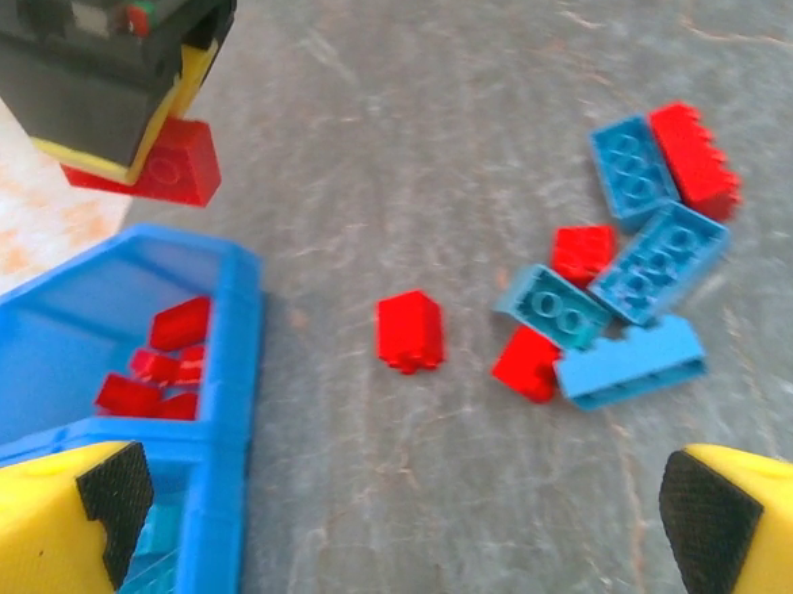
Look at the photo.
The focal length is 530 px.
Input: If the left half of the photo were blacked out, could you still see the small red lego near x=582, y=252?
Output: yes
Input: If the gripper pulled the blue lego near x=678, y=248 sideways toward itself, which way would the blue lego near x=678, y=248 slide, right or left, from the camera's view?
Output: left
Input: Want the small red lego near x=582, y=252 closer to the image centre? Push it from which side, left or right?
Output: right
